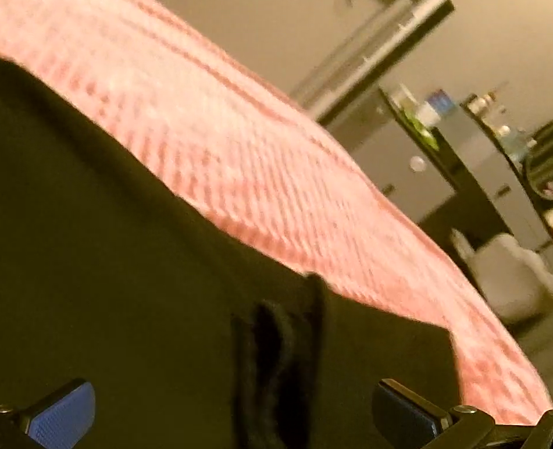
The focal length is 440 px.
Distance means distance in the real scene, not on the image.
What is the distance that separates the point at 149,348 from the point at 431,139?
5.449 feet

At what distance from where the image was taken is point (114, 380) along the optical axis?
16.1 centimetres

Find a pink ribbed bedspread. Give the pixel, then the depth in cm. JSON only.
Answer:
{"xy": [207, 127], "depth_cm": 36.4}

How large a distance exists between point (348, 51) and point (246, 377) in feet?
5.84

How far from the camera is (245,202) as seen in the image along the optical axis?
0.33 m

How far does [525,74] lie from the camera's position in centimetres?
164.3

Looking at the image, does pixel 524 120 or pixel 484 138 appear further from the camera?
pixel 524 120

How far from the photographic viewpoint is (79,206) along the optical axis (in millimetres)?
196

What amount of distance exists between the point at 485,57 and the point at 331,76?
2.256 feet

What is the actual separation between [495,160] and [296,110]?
1.24 meters

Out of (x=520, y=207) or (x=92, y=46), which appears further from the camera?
(x=520, y=207)

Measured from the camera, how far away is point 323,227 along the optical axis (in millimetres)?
402

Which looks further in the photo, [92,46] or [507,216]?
[507,216]

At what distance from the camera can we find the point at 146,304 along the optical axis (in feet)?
0.64

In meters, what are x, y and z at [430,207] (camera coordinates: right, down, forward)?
(0.602, -0.076, 1.643)

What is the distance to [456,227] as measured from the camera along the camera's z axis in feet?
5.54

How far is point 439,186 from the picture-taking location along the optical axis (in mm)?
1589

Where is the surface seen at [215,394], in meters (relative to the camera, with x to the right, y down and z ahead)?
(-0.028, 0.080, 0.193)
